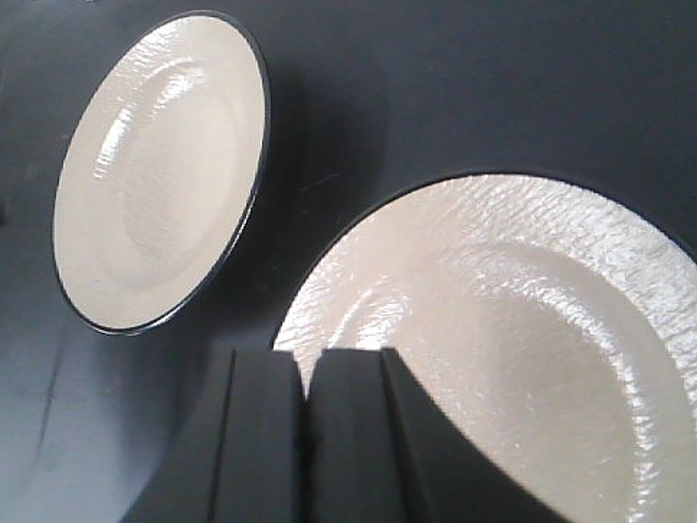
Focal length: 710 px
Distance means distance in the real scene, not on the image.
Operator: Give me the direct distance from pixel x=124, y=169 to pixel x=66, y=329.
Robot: Around 154 millimetres.
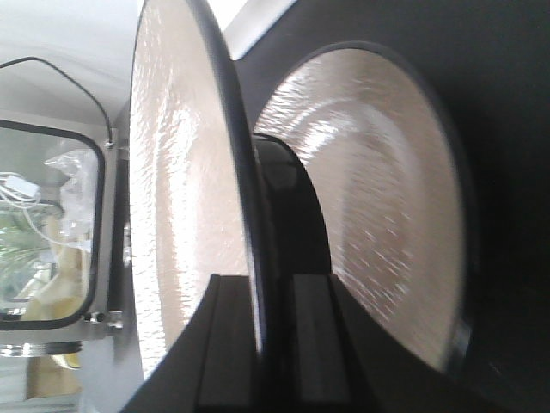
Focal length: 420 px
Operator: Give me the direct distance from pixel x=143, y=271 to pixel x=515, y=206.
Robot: Around 214 millimetres.
